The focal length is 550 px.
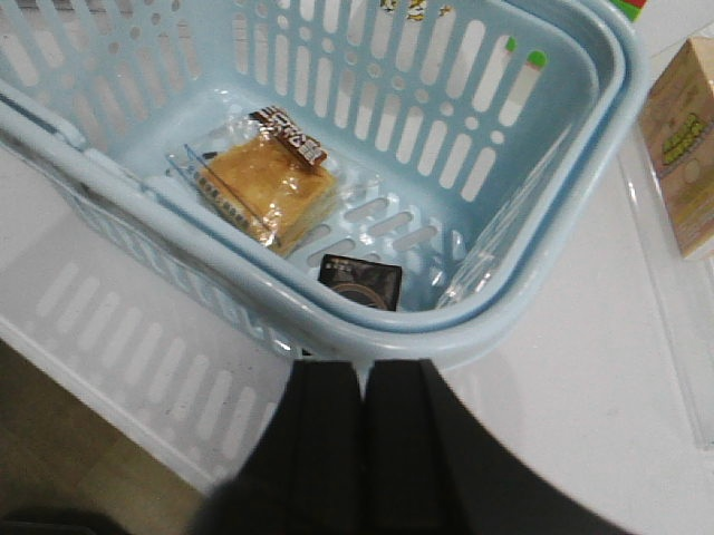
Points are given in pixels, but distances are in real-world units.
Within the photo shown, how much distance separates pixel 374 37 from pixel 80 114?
19.5 cm

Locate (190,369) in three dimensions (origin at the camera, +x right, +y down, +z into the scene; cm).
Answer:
(-10.5, 7.4, 35.5)

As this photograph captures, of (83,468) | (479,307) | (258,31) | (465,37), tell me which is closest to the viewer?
(479,307)

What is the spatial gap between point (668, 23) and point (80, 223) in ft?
1.962

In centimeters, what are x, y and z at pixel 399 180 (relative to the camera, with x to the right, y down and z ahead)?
(3.6, -5.8, 42.4)

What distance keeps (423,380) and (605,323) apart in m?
0.344

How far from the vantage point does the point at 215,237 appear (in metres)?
0.195

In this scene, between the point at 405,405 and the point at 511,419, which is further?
the point at 511,419

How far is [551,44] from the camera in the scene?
29.1 centimetres

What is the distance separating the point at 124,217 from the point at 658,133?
43.4 cm

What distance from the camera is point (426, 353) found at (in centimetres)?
17.7

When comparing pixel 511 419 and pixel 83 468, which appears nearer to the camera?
pixel 511 419

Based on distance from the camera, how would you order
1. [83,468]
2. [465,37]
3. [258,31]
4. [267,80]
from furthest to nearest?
[83,468] → [267,80] → [258,31] → [465,37]

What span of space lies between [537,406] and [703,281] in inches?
7.02

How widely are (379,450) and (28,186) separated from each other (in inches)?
16.31

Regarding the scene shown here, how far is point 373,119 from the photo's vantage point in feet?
1.306

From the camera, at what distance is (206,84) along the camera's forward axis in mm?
451

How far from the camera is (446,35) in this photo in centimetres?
32.7

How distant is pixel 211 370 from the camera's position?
1.167ft

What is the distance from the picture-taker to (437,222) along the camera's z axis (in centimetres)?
42.0

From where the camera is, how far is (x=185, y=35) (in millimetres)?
406

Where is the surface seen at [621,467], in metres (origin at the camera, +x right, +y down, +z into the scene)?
(0.170, 0.135, 0.351)

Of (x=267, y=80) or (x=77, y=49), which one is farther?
(x=267, y=80)
